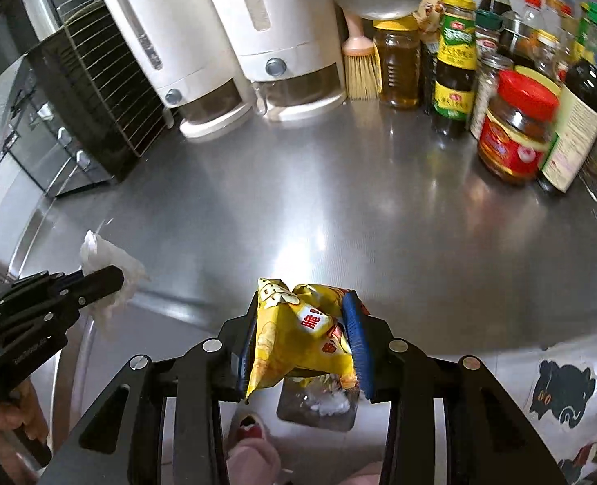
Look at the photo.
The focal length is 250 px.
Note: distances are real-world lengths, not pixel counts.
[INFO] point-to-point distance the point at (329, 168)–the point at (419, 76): 8 inches
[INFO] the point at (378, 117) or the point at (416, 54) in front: the point at (416, 54)
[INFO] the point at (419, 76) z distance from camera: 10 inches
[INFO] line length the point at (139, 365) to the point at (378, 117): 14 inches
